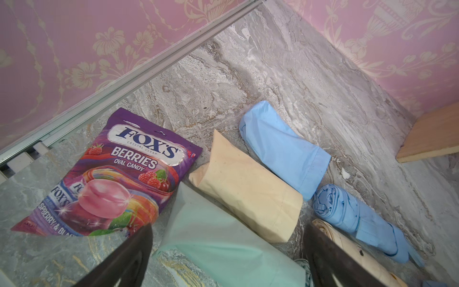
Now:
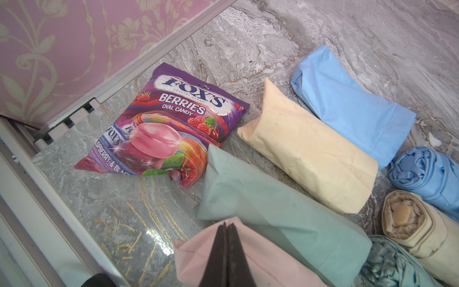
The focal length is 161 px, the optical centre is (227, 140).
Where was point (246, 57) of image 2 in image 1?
[201, 103]
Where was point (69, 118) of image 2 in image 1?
[7, 163]
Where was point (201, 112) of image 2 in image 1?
[153, 166]
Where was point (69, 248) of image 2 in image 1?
out of view
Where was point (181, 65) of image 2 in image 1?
[138, 110]
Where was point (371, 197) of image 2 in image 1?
[300, 225]
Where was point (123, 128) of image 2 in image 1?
[71, 187]
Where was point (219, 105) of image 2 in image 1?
[171, 155]
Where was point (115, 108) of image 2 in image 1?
[64, 155]
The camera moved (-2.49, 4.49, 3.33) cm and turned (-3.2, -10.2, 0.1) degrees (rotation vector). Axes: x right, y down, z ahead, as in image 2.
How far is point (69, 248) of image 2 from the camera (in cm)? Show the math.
In image 1: out of view, so can't triangulate
Estimated depth ≈ 16.6 cm
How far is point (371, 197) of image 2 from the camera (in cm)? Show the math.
In image 1: (300, 225)
Lens distortion: small, but non-square pixels can throw off triangulation
Estimated depth ≈ 20.8 cm
